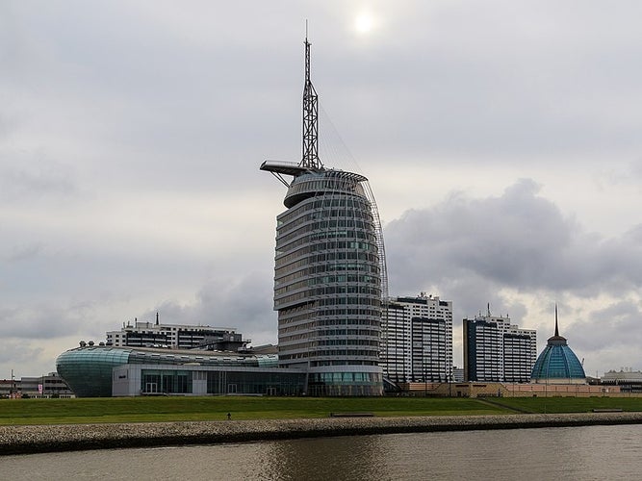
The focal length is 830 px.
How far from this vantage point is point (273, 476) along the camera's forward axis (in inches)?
2749

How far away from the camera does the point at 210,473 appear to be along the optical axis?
72.6m

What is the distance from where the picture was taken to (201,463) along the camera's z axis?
262 feet

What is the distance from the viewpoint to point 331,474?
235 ft

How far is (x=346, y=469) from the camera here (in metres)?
74.9

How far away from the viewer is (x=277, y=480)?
6750 cm

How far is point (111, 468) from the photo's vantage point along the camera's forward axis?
75.8 meters

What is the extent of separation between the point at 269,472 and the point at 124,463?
53.6 feet

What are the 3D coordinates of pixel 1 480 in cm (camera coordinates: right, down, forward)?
(-2676, 2011, 6938)

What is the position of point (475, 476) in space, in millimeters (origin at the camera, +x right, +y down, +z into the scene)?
(13361, 20374, 71438)

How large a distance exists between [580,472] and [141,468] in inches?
1582

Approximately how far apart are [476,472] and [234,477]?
2158 cm

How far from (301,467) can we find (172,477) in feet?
40.9

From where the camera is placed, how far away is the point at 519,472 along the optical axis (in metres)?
74.6

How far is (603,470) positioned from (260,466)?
105 feet

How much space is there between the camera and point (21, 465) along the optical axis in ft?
258

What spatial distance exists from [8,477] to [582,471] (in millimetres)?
51026

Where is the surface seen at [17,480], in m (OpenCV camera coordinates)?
(-25.23, 19.98, 68.94)
